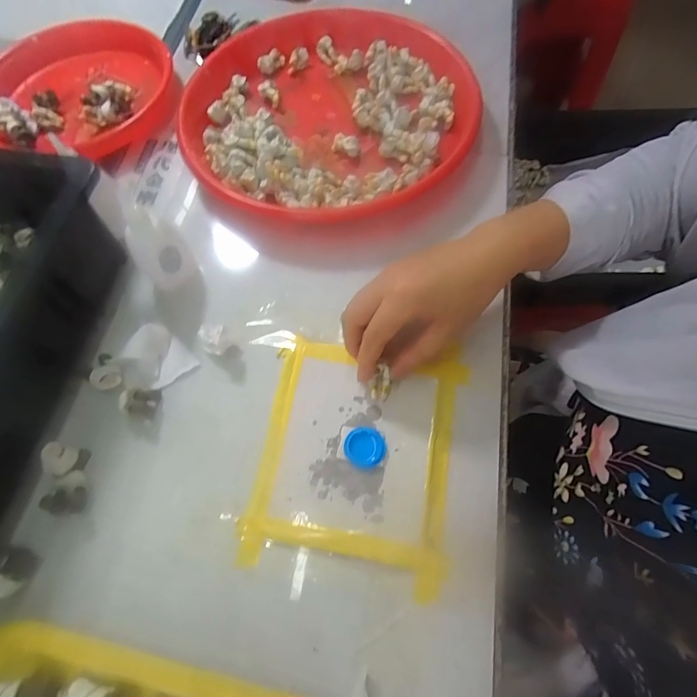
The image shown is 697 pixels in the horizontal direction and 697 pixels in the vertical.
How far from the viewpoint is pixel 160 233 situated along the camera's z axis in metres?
0.328

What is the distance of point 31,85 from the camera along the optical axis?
0.477m

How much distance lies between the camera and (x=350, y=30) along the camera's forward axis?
0.476 metres

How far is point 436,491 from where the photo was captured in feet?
0.943

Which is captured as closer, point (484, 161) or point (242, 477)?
point (242, 477)

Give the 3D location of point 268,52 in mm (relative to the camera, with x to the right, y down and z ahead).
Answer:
(-93, -341, 479)

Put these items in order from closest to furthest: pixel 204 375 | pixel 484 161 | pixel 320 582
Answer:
pixel 320 582 → pixel 204 375 → pixel 484 161

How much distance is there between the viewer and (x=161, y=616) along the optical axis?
25.5 cm

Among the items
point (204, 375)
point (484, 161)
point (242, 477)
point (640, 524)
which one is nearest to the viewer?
point (640, 524)

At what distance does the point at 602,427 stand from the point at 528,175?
564 mm

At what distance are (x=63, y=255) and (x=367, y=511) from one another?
31.7 cm

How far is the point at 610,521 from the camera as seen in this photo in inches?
10.20

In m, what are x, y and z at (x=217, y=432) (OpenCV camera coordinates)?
(-0.100, 0.064, 0.312)

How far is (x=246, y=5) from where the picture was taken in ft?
1.835

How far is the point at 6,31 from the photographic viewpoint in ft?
3.286

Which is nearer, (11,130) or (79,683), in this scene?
(79,683)

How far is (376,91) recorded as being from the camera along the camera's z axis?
45.2 centimetres

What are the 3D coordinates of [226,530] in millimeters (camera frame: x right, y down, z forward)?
(-85, 126, 284)

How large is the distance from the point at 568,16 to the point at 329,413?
1265mm

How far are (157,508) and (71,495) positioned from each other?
0.062 meters

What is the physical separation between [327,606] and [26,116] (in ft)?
1.871

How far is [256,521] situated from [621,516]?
0.761 ft
